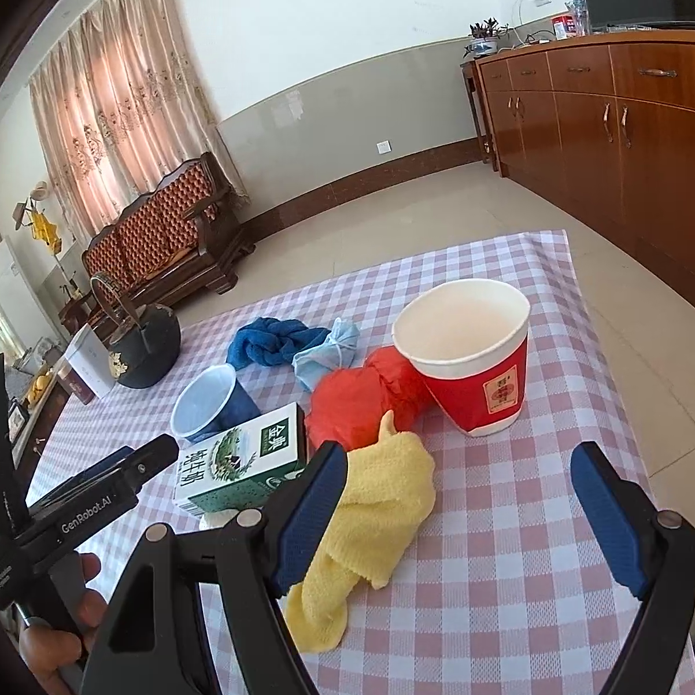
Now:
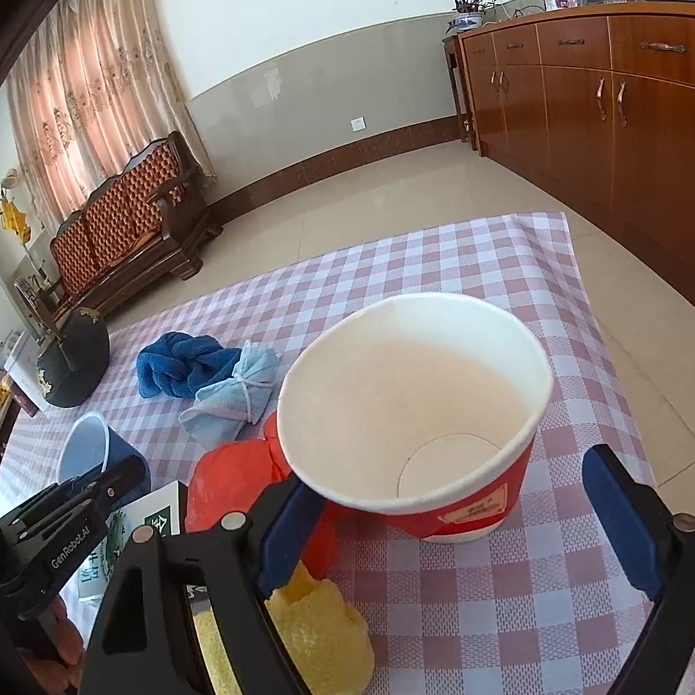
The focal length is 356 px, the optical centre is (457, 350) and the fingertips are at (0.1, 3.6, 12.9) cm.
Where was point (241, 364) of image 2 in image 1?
[335, 332]
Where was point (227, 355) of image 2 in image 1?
[314, 332]
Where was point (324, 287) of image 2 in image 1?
[385, 287]
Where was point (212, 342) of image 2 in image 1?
[300, 324]
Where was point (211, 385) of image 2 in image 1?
[308, 349]
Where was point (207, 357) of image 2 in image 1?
[298, 334]
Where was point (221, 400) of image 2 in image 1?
[323, 354]
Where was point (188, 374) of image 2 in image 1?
[281, 346]
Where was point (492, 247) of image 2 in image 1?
[510, 257]
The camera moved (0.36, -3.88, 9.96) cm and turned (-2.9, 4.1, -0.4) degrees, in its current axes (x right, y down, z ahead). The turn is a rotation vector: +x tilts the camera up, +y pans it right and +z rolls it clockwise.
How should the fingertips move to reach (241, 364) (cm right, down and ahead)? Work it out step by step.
Same point in image 1: (335, 332)
Lens distortion: too large to triangulate
Depth ≈ 18.6 cm
Right of the camera ≈ -13.0 cm
Down from the camera ≈ 0.9 cm
Offset = (right, down, depth) − fingertips = (-13.0, 0.9, 18.6) − (0.1, 3.6, 12.9) = (-13.1, -2.7, 5.7) cm
Between the fingers? no
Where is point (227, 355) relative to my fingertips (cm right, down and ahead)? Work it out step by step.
Same point in image 1: (314, 332)
Lens distortion: too large to triangulate
Depth ≈ 21.8 cm
Right of the camera ≈ -16.6 cm
Down from the camera ≈ 0.4 cm
Offset = (right, down, depth) − fingertips = (-16.6, 0.4, 21.8) − (0.1, 3.6, 12.9) = (-16.7, -3.2, 8.9) cm
Between the fingers? no
